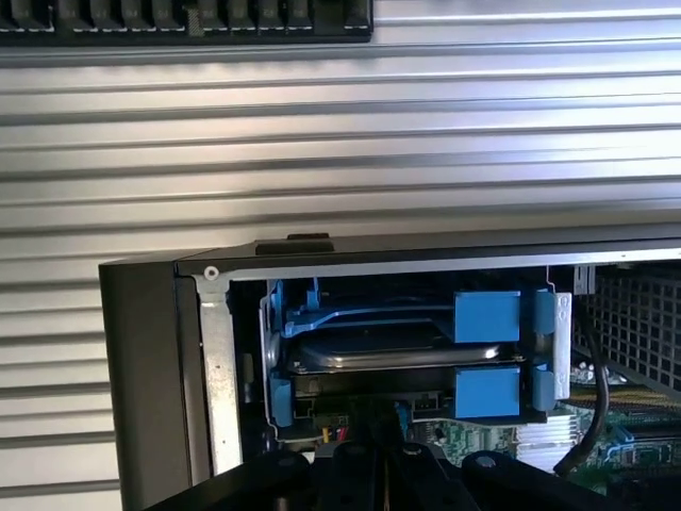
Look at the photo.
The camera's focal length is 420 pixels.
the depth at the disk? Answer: 17.7 cm
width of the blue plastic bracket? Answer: 2.6 cm
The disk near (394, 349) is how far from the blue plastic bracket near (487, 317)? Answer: 4.0 cm
